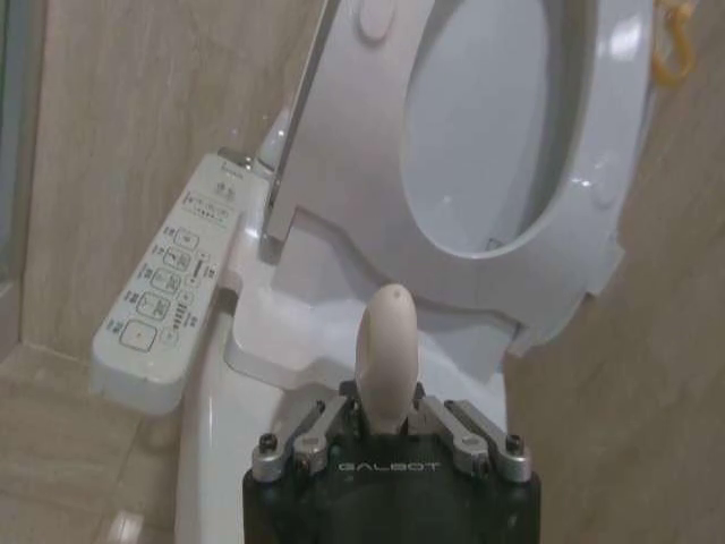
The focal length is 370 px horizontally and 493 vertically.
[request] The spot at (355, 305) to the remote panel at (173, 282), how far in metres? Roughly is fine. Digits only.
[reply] 0.21
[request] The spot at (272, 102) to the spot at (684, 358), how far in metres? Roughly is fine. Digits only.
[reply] 0.76
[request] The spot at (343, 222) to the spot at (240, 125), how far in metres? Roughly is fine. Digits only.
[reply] 0.36
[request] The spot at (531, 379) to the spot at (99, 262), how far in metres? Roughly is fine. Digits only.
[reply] 0.93
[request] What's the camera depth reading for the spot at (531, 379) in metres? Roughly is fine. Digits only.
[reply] 0.84
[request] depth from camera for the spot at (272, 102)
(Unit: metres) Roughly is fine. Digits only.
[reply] 0.65
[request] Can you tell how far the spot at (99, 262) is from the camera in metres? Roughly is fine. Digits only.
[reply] 0.71
